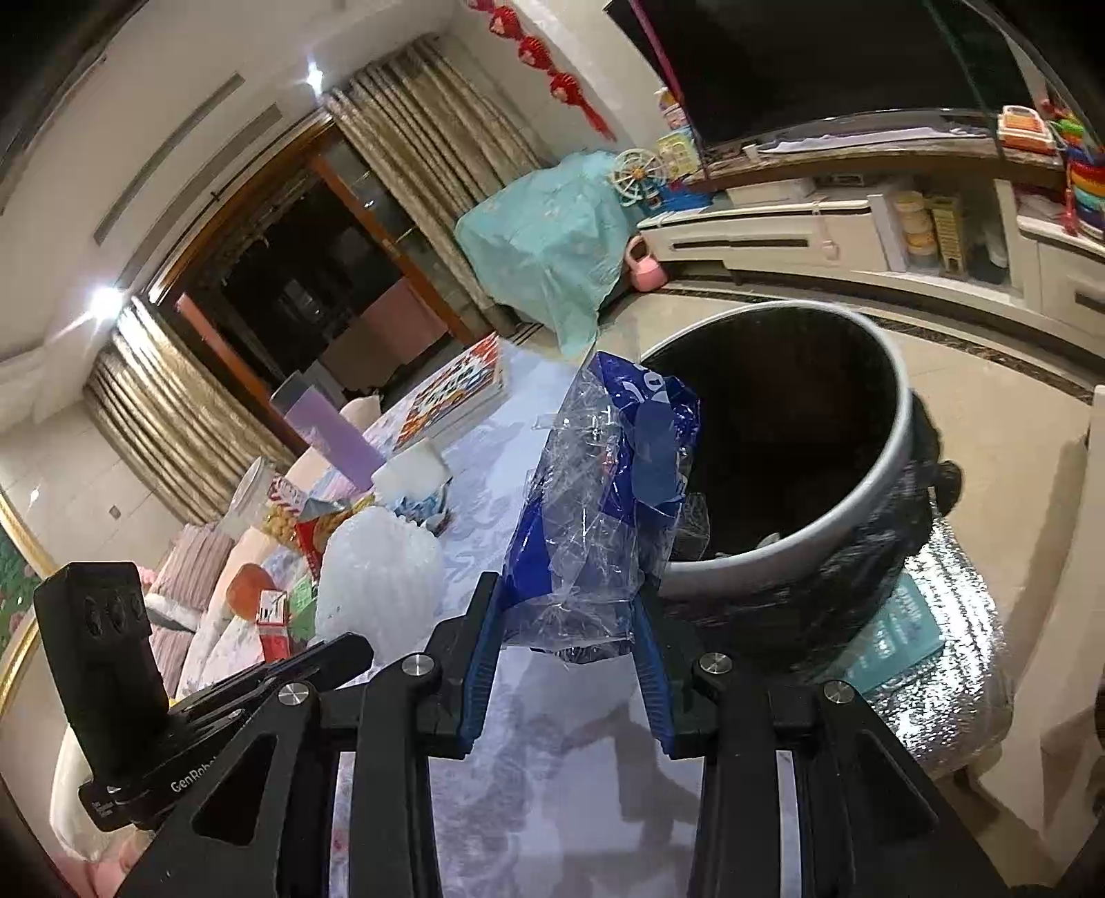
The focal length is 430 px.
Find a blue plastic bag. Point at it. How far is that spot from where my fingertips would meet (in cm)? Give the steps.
Where the fingertips would meet: at (565, 591), depth ≈ 12.9 cm
Blue plastic bag: at (608, 488), depth ≈ 11.8 cm
Forward = object depth − fingertip depth = 11.8 − 12.9 = -1.1 cm
Right of the fingertips ≈ 1.2 cm
Down from the fingertips ≈ -3.3 cm
Distance = √(forward² + right² + down²) = √((-1.1)² + 1.2² + (-3.3)²) = 3.7 cm
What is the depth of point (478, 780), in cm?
15.3
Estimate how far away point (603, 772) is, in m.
0.135
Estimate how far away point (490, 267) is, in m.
2.114
